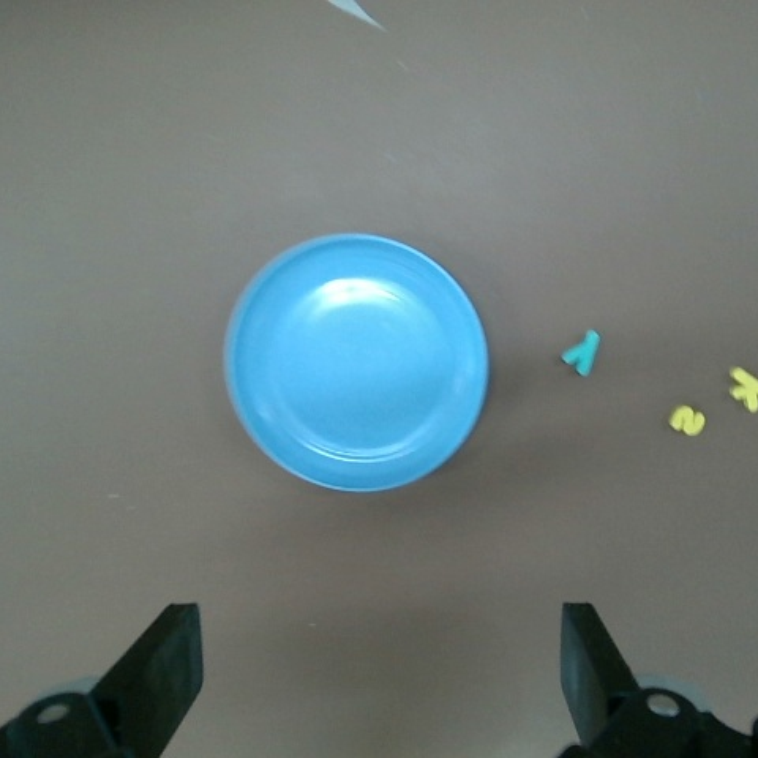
Cam-frame end effector up/down to face the blue plate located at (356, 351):
up
TCP to the blue plate along tool axis:
13 inches
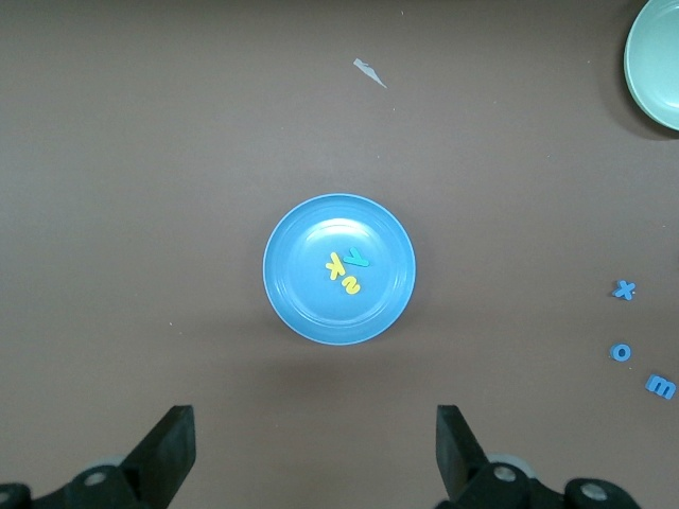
Cam-frame end effector up/down to face the blue plate located at (337, 255):
up
TCP to the blue plate located at (337, 255) along tool axis:
15 inches
